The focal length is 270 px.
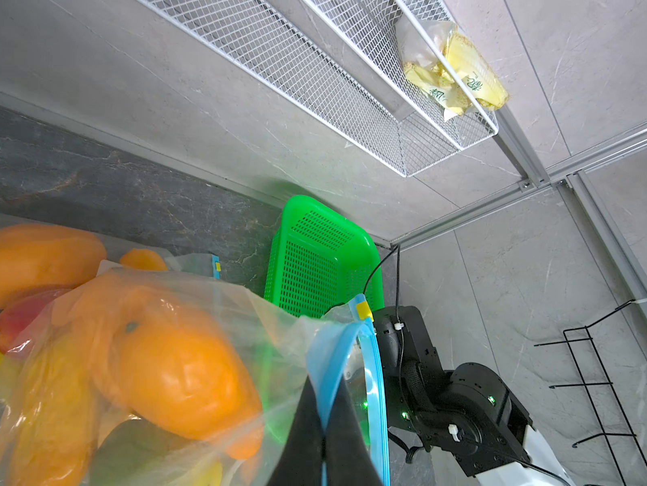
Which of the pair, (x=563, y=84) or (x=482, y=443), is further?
(x=563, y=84)

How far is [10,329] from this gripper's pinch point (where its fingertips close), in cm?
30.2

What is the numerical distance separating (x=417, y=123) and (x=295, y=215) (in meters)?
0.26

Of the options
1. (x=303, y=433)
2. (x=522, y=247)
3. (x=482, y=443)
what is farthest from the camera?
(x=522, y=247)

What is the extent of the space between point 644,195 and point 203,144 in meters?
0.86

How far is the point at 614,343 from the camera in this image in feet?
1.75

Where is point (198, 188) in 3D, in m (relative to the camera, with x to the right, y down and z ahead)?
(-0.226, -0.093, 0.488)

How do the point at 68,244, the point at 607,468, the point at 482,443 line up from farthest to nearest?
the point at 607,468, the point at 68,244, the point at 482,443

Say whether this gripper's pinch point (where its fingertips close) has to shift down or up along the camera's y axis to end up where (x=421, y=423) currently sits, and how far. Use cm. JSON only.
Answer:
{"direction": "down", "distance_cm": 12.3}

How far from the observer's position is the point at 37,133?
1.181 feet

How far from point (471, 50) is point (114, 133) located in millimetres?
509

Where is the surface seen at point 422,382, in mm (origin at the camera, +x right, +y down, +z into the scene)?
(102, 133, 284)

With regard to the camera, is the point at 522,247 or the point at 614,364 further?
the point at 522,247

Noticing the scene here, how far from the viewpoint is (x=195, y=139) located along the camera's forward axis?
1.524 ft

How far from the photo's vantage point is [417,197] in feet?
2.28

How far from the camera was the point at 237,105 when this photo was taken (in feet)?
1.36

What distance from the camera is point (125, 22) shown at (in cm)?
30.9

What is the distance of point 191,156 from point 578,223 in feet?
2.72

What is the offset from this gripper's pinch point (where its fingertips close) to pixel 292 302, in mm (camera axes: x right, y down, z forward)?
(-61, 62, 443)

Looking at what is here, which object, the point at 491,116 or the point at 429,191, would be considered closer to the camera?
the point at 491,116

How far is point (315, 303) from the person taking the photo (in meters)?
0.58

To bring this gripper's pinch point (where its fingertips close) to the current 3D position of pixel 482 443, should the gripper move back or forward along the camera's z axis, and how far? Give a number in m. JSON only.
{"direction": "forward", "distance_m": 0.149}

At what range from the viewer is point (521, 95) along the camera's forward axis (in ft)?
1.46

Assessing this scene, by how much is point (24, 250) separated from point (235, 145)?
30.5 centimetres

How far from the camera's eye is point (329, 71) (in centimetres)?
34.4

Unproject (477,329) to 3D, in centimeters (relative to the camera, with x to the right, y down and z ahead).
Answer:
(40.7, 21.2, 72.3)

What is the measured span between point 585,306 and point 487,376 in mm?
488
